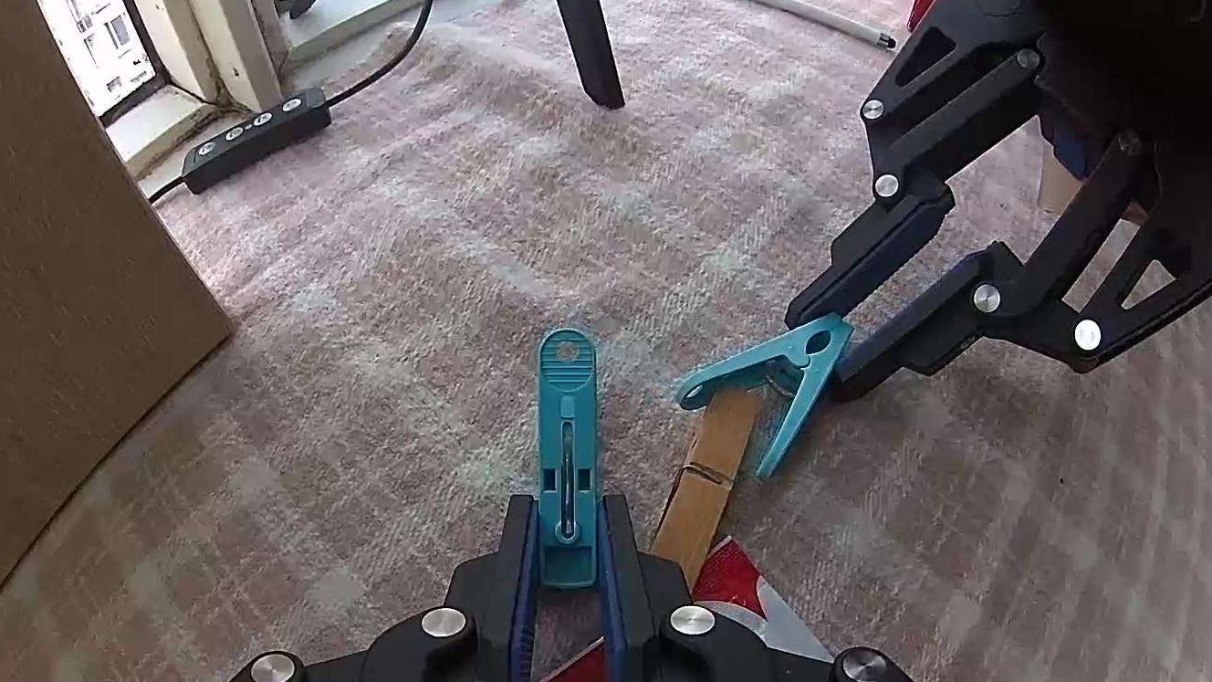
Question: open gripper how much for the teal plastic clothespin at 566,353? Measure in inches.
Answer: around 0.5 in

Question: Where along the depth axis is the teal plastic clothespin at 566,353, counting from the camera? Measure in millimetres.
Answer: around 120 mm

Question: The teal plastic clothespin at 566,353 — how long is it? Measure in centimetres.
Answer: around 5.6 cm

